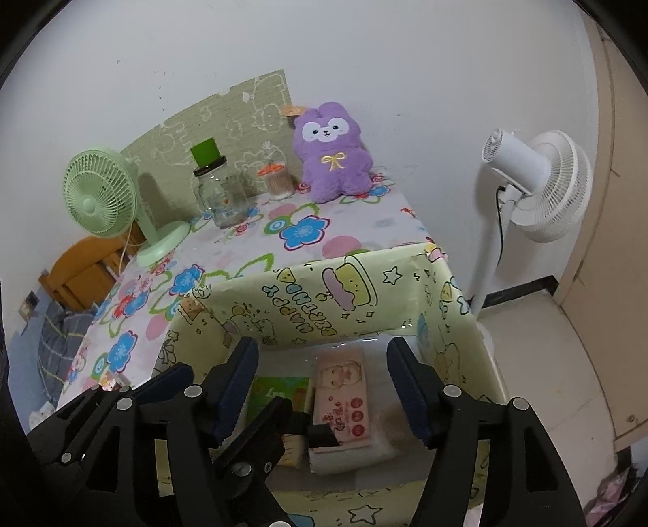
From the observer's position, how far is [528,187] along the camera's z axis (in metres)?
0.38

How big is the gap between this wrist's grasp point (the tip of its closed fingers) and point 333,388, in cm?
6.6

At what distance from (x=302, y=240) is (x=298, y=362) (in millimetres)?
214

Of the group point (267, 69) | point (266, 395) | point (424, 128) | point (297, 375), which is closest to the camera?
point (266, 395)

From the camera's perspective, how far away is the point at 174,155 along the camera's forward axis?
1.632 ft

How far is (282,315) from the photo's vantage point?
0.625ft

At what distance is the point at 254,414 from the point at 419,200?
0.63 meters

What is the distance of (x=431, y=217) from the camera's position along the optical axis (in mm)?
650

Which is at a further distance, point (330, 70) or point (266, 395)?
point (330, 70)

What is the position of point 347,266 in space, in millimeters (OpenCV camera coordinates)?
(17, -7, 165)

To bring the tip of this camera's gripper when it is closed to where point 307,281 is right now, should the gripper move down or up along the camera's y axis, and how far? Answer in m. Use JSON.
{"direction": "up", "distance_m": 0.034}

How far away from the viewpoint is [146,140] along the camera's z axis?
455 mm

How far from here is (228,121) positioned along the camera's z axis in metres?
0.46

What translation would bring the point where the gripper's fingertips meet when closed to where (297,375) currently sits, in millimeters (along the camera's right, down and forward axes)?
(-22, 47, 71)

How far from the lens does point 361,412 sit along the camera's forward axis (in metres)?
0.15

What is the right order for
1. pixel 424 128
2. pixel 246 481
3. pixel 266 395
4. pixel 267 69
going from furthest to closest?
pixel 424 128, pixel 267 69, pixel 266 395, pixel 246 481

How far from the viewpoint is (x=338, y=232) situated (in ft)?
1.22

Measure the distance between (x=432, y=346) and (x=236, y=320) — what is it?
154 mm

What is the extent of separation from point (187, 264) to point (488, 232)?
85.4 cm

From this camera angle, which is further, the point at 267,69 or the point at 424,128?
the point at 424,128

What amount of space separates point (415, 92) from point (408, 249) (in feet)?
1.66

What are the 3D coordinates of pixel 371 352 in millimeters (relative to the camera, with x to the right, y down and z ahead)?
(42, 63, 201)

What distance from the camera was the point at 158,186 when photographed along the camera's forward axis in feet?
1.80

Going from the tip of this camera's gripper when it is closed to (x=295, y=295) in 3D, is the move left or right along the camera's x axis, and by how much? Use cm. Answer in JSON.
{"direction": "left", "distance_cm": 2.0}

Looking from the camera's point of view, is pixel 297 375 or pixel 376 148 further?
pixel 376 148

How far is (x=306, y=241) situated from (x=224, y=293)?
212 mm

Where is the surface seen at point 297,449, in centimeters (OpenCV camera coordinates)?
(-1.6, 11.4, 13.7)
